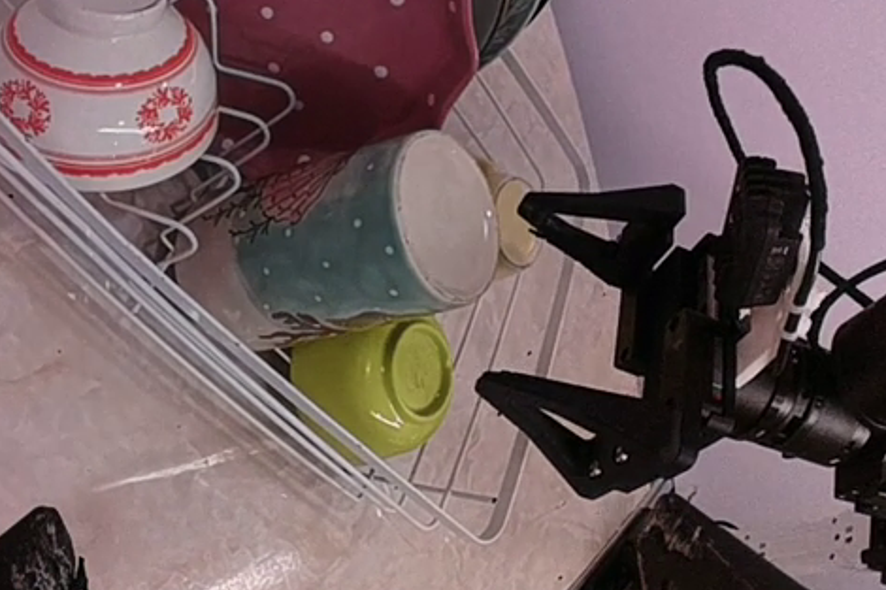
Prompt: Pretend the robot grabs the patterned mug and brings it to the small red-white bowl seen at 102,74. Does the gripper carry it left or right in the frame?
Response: left

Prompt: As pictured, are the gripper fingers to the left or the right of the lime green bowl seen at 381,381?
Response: left

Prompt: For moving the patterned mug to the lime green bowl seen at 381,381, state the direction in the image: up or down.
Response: down

